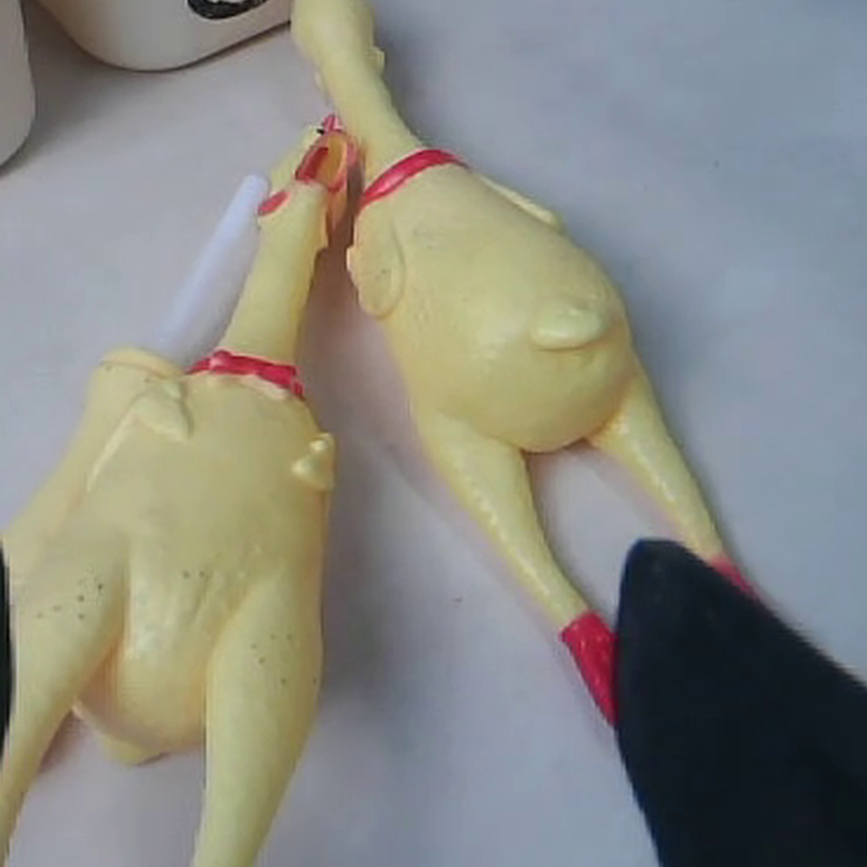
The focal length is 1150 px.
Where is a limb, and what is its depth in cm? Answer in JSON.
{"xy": [270, 652], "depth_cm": 32.1}
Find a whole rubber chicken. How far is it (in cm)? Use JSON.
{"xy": [165, 554], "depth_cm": 33.1}
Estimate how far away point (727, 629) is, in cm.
9.6
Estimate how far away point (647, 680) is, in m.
0.109
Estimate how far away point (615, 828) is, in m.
0.359
